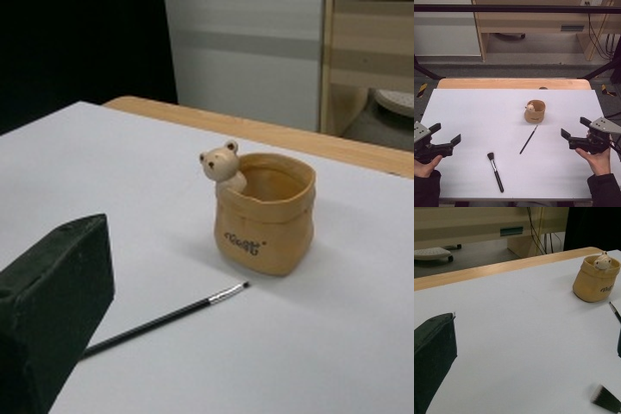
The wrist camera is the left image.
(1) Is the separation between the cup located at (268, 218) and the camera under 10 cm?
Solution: no
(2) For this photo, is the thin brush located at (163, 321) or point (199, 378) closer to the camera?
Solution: point (199, 378)
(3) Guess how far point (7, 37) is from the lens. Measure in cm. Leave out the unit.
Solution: 123.5
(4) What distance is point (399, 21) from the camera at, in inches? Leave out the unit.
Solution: 48.0
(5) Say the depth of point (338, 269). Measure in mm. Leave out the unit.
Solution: 299
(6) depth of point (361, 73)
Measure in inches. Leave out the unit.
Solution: 54.9
